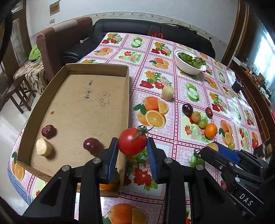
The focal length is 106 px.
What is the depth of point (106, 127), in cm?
19.7
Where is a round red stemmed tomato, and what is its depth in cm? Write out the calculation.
Pixel: (132, 144)
Endpoints: (120, 134), (146, 144)
Span in pixels = √((146 - 120)² + (144 - 134)²) = 28 px
Real span ≈ 3.0 cm
Depth = focal length × real span / span in pixels = 106 × 3.0 / 28 = 11.4 cm
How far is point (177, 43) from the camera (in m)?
0.440
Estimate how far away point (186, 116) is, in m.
0.239
